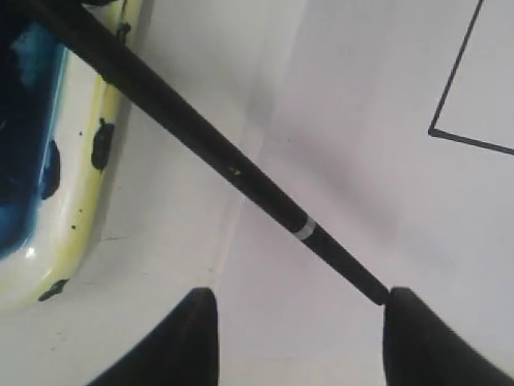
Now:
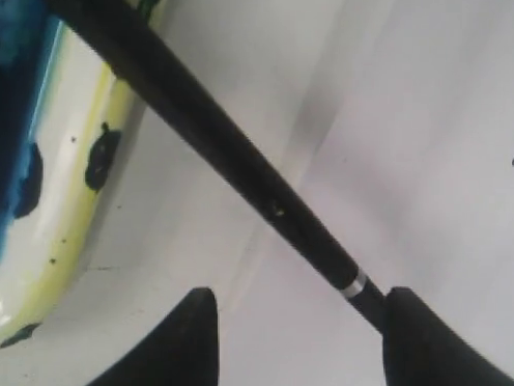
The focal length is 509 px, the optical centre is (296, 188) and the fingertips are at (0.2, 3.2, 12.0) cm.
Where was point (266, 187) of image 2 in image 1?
[226, 156]
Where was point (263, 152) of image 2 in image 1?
[223, 132]
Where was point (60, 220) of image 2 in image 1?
[76, 196]
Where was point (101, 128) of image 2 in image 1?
[99, 122]
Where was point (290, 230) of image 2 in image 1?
[247, 188]
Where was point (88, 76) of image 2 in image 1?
[87, 85]
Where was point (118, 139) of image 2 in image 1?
[113, 129]
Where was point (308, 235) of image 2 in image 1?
[261, 189]
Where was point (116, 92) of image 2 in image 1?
[108, 94]
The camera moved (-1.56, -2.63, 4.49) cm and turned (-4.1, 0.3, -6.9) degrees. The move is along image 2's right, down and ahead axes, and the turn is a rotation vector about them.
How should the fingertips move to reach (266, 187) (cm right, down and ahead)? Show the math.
Same point in image 1: (226, 156)
Lens distortion: small
Corrected for the turn = (226, 156) rotated by (4.1, -0.3, 6.9) degrees = (229, 111)
Shift in y = 111 - 187 = -76 px
Pixels from centre = 111 - 188 = -77 px
Depth = (focal length · move down - pixels from centre · move ahead) / shift = (509 · (-2.63) - (-77) · 4.49) / (-76) = (-1338.67 - (-345.73)) / (-76) = -992.94 / (-76) = 13.1 cm
Right of the camera = (x - centre x) · depth / focal length = (266 - 296) · 13.1 / 509 = -0.8 cm
Down from the camera = (y - centre y) · depth / focal length = (187 - 188) · 13.1 / 509 = 0.0 cm
From the fingertips = (right, down, depth) - fingertips = (-0.8, 0.0, 13.1) - (0.2, 3.2, 12.0) = (-1.0, -3.2, 1.1) cm
Would closing now pinch that exact spot? no
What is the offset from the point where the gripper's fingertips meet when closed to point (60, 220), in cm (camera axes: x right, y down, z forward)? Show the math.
Same point in image 1: (76, 196)
Lens distortion: small
Corrected for the turn = (76, 196) rotated by (4.1, -0.3, 6.9) degrees = (75, 133)
Shift in y = 133 - 220 = -87 px
Pixels from centre = 133 - 188 = -55 px
Depth = (focal length · move down - pixels from centre · move ahead) / shift = (509 · (-2.63) - (-55) · 4.49) / (-87) = (-1338.67 - (-246.95)) / (-87) = -1091.72 / (-87) = 12.5 cm
Right of the camera = (x - centre x) · depth / focal length = (60 - 296) · 12.5 / 509 = -5.8 cm
Down from the camera = (y - centre y) · depth / focal length = (220 - 188) · 12.5 / 509 = 0.8 cm
From the fingertips = (right, down, depth) - fingertips = (-5.8, 0.8, 12.5) - (0.2, 3.2, 12.0) = (-6.0, -2.4, 0.5) cm
Would closing now pinch that exact spot? no
